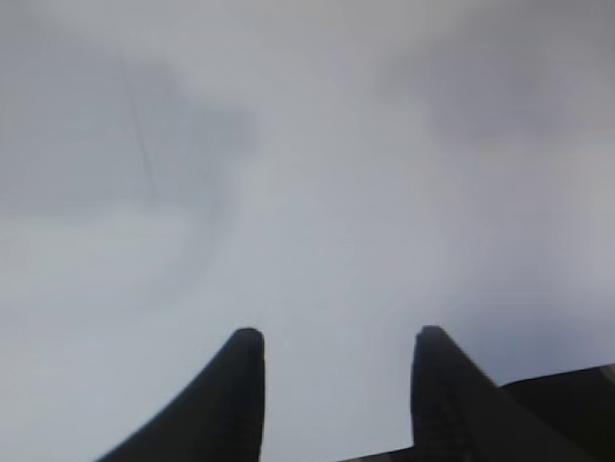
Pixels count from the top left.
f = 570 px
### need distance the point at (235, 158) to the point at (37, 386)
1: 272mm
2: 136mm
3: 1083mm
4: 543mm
2

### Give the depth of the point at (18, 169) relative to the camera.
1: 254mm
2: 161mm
1

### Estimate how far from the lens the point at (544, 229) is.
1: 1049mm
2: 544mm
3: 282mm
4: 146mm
3

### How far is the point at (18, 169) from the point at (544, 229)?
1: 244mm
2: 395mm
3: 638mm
1

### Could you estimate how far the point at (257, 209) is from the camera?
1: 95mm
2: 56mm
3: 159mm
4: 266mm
4

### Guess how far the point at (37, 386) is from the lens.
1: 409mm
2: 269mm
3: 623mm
2

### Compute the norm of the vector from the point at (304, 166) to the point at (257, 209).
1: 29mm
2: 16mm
1

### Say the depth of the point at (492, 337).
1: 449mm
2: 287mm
2

